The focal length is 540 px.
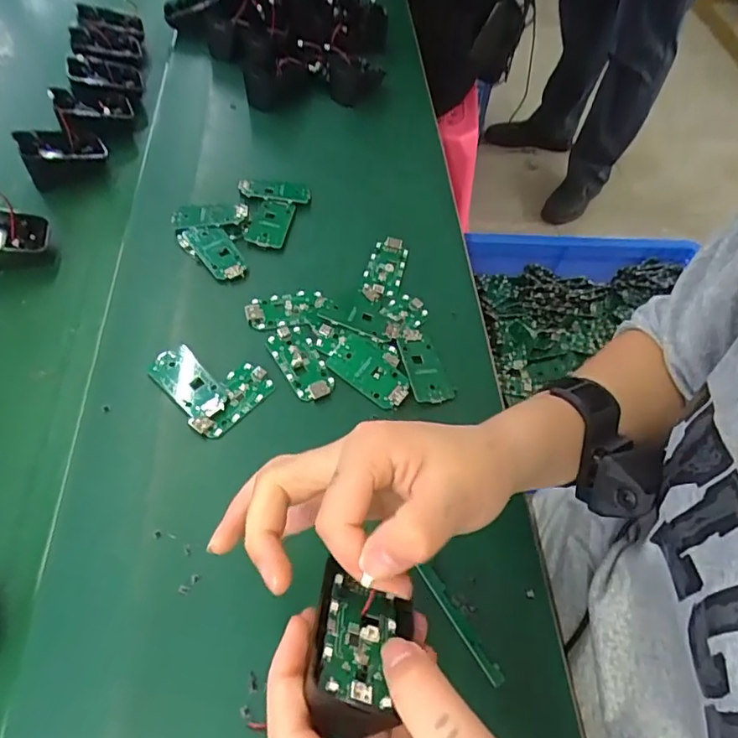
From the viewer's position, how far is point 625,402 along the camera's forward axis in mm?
359

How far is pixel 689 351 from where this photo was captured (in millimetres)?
334

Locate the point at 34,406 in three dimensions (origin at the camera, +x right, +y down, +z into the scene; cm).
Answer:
(-22.8, 2.5, 36.7)

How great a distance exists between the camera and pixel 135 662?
0.303m

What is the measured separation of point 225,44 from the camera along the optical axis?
1.985 feet

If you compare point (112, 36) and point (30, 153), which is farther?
point (112, 36)

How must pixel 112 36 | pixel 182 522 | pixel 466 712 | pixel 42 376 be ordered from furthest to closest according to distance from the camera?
1. pixel 112 36
2. pixel 42 376
3. pixel 182 522
4. pixel 466 712

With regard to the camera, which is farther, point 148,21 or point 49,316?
point 148,21

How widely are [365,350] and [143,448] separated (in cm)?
16.7

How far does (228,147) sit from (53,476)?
35.1 centimetres

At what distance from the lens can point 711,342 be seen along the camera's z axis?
31.1 centimetres

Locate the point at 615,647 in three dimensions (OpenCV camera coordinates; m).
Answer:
(0.149, 0.168, 0.325)

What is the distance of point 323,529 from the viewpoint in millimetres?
231

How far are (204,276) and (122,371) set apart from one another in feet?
0.342

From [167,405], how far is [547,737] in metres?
0.304

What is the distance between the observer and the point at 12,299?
0.421 meters

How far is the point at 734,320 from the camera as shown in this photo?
0.290 metres

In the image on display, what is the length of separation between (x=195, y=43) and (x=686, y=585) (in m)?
0.701

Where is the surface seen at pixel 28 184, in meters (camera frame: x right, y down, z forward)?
(-0.300, -0.162, 0.474)

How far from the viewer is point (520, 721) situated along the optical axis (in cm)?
30.1

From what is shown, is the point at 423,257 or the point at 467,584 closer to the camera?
the point at 467,584

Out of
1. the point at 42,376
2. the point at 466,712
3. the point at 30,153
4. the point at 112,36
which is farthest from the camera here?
the point at 112,36

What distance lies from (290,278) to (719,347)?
30.3 centimetres
